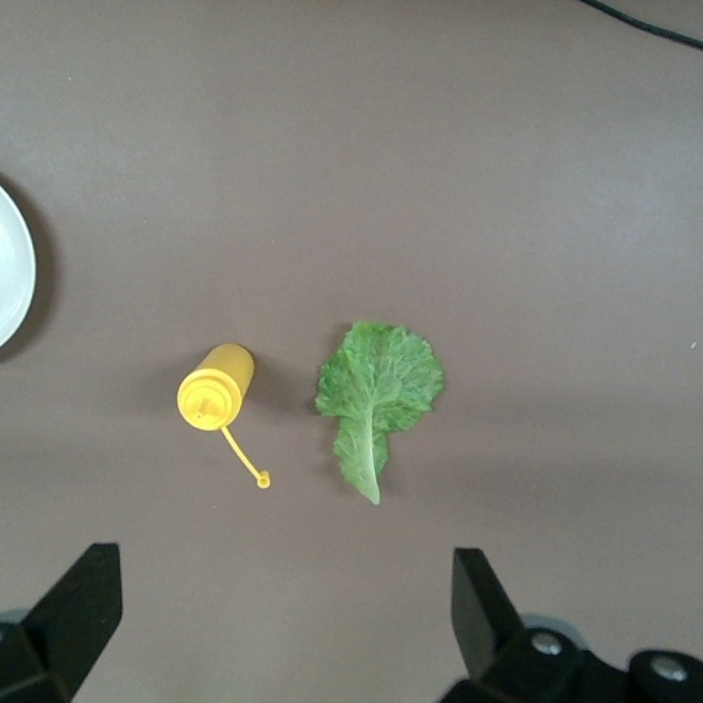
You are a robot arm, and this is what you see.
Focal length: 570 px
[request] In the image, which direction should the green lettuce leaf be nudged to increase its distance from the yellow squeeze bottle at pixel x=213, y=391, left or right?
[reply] Right.
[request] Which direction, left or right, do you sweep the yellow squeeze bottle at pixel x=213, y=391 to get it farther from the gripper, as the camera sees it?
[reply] Left.
